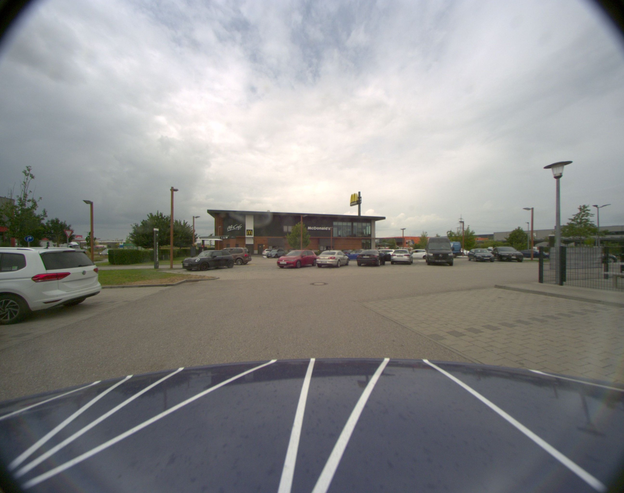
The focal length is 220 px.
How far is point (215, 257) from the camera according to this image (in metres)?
15.8

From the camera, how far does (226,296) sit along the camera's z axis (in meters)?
7.66

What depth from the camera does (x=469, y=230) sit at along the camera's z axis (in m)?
36.7

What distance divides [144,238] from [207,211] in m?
16.5

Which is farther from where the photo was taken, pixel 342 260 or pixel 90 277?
pixel 342 260

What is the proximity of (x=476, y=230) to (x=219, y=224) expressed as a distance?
4767cm

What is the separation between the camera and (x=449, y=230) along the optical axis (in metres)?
54.6

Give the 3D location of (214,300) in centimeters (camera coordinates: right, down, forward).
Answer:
(-315, 165, 701)

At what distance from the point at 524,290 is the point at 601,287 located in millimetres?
3020

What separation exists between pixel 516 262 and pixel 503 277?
14.5 meters

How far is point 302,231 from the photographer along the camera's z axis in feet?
92.6

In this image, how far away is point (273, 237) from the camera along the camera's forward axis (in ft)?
158

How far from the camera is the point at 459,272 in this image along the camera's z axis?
14094 mm

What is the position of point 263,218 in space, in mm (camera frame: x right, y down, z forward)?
(-10946, -6737, 48492)

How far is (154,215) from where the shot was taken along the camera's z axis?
3014 centimetres

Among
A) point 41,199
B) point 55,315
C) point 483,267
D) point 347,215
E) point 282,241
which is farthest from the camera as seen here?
point 347,215

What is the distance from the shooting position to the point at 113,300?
7.29 m

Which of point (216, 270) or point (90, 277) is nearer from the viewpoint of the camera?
point (90, 277)

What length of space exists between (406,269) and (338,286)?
9362mm

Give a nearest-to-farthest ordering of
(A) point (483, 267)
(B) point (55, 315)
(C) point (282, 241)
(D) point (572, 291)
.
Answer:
(B) point (55, 315) → (D) point (572, 291) → (A) point (483, 267) → (C) point (282, 241)

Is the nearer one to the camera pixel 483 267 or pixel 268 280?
pixel 268 280

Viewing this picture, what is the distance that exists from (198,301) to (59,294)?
298 cm

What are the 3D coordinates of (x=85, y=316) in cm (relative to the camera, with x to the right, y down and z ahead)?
(-588, 173, 564)
